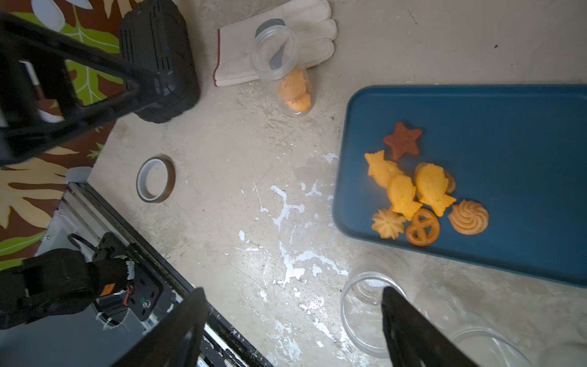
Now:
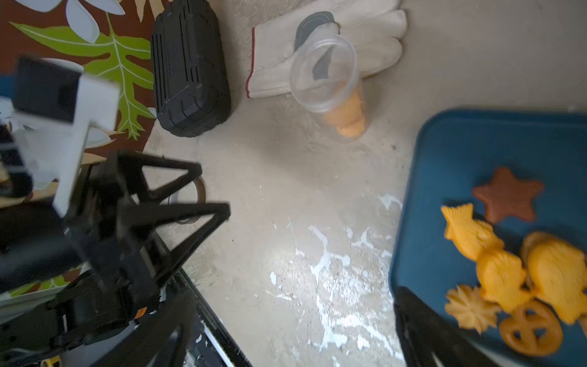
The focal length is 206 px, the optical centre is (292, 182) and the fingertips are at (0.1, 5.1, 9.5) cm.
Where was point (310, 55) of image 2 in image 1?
[264, 41]
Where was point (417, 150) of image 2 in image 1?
[347, 117]
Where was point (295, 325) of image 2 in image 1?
[262, 271]
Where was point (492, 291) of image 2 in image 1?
[397, 204]
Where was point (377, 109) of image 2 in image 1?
[319, 91]
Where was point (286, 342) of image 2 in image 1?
[255, 287]
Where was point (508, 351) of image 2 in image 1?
[411, 246]
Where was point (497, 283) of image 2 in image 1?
[399, 197]
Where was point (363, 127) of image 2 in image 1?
[310, 103]
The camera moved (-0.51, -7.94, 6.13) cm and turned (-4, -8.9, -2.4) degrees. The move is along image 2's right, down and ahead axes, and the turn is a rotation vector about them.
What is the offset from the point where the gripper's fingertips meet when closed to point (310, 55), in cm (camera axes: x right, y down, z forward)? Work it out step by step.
Match in image 1: (264, 41)
Lens distortion: small, but non-square pixels can throw off triangulation
Depth ~ 19.9 cm
Right of the camera ~ 1.8 cm
Down from the camera ~ -11.5 cm
Offset = (right, down, depth) - fingertips = (1.8, -11.5, 19.9) - (0.1, 5.1, 9.5) = (1.7, -16.6, 10.4) cm
Would the fingertips close on that exact spot? no
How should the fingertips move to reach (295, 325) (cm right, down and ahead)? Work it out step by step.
Match in image 1: (262, 271)
Lens distortion: small
With the camera's turn undone = (262, 271) rotated by (4, 8.9, 2.4) degrees = (291, 253)
Shift in y = 253 - 325 = -72 px
Pixels from centre = 253 - 182 = 71 px
Depth = (focal length * move down - pixels from centre * move ahead) / shift = (206 * (-7.94) - 71 * 6.13) / (-72) = (-1635.64 - 435.23) / (-72) = -2070.87 / (-72) = 28.8 cm
Right of the camera ~ 0.5 cm
Down from the camera ~ 18.6 cm
Offset = (right, down, depth) - fingertips = (0.5, 18.6, 28.8) - (0.1, 5.1, 9.5) = (0.4, 13.5, 19.3) cm
Would the fingertips close on that exact spot? no
